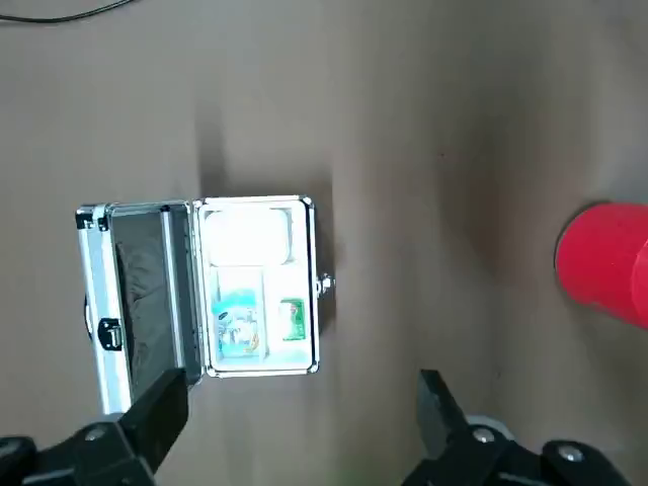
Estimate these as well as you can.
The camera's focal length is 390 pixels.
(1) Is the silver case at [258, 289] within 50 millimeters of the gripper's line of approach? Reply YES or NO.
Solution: NO
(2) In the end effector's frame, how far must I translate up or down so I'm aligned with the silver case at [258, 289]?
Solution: down: 59 millimeters
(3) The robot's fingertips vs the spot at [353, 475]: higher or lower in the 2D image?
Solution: higher
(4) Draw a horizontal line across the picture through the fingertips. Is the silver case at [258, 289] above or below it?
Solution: above
